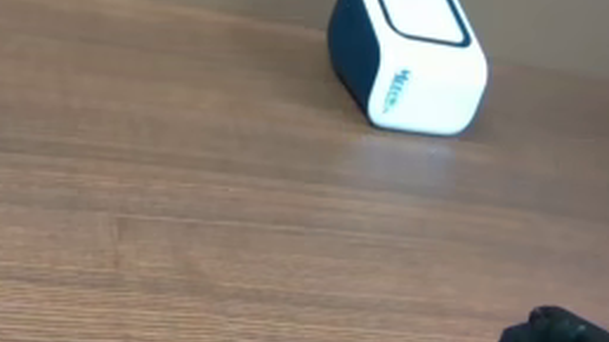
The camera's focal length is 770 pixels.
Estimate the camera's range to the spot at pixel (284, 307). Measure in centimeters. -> around 38.0 cm
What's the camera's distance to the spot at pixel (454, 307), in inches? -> around 16.9 in
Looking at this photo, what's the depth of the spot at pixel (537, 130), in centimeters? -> around 65.9 cm
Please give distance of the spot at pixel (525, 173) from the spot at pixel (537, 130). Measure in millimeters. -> around 84 mm
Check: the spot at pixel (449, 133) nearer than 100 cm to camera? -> yes
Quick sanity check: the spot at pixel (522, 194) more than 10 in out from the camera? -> yes
